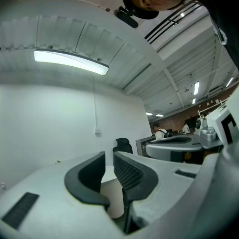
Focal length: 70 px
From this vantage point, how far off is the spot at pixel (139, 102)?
From the lens, the spot at pixel (139, 102) is about 259.0 cm away.
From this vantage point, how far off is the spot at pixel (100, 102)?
From the lens, the spot at pixel (100, 102) is about 144.5 cm away.
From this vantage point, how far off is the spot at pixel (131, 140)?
From the lens, the spot at pixel (131, 140) is about 166.6 cm away.
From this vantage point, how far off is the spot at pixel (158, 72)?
From the lens, the spot at pixel (158, 72) is about 170.8 cm away.
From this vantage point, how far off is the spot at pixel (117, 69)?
From the lens, the spot at pixel (117, 69) is about 142.0 cm away.
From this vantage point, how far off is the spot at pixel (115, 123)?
From the lens, the spot at pixel (115, 123) is about 151.1 cm away.
